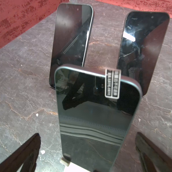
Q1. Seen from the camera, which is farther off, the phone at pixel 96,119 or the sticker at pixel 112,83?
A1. the phone

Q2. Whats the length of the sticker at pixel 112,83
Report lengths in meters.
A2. about 0.022 m

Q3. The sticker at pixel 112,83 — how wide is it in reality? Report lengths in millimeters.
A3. about 11 mm

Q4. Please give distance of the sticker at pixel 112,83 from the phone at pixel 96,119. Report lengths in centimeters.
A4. about 3.9 cm

